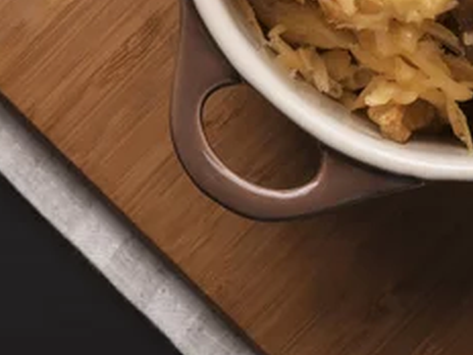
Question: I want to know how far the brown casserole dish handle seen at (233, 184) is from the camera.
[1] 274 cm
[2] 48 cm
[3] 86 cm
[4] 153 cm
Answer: [2] 48 cm

